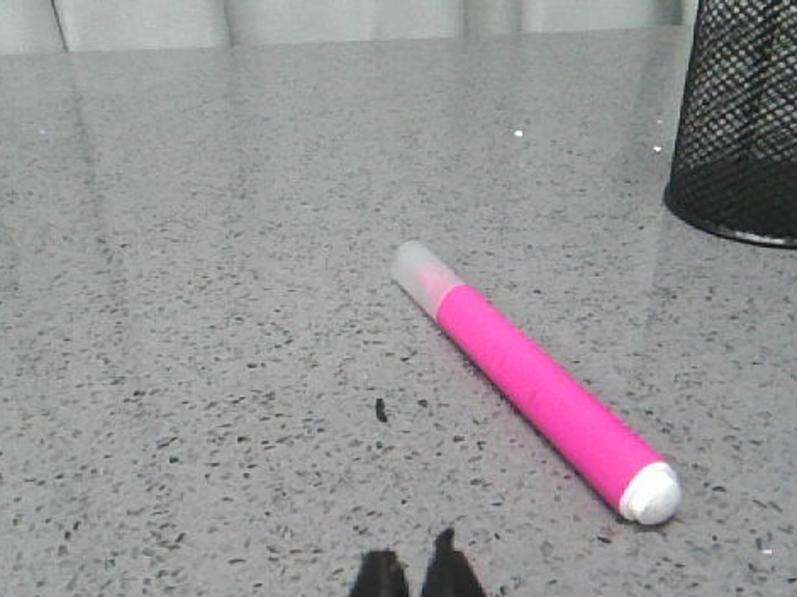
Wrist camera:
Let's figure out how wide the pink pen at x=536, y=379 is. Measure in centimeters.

1.6 centimeters

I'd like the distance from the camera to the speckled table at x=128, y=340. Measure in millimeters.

258 millimeters

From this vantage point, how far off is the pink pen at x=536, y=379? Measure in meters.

0.215 meters

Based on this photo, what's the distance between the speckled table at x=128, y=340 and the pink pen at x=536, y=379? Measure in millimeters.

128 millimeters

